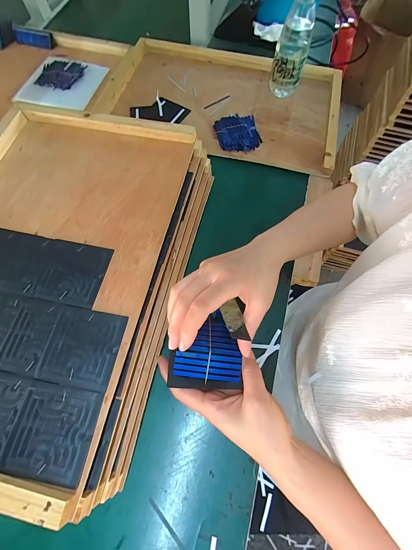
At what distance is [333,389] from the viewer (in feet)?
0.910

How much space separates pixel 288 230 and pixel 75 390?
0.997 ft

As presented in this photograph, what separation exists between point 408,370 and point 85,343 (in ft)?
1.025

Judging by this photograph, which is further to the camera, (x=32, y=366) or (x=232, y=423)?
(x=32, y=366)

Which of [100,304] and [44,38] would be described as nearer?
[100,304]

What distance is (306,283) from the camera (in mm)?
957

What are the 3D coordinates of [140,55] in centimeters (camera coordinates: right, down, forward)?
(-15.2, -50.7, 60.8)

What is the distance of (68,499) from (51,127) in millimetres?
487

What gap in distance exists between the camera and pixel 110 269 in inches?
12.68

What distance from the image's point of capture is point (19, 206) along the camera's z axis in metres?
0.367

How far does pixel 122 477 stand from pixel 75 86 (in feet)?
2.408

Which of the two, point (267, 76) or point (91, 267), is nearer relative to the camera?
point (91, 267)

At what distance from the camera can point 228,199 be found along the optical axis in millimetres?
485

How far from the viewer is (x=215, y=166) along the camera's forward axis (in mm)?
496

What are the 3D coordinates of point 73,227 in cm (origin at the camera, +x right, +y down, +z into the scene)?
(-17.7, -6.3, 35.0)

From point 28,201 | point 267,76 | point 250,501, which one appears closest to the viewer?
point 250,501

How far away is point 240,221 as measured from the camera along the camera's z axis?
0.480 metres

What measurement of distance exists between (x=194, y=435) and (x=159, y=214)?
0.292 meters

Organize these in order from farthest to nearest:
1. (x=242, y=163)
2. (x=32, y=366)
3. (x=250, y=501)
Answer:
1. (x=242, y=163)
2. (x=250, y=501)
3. (x=32, y=366)

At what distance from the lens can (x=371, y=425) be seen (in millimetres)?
230

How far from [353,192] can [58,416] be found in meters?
0.440

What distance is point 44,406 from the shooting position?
265mm

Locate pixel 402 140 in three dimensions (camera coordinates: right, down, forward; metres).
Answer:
(0.690, -0.472, 0.922)
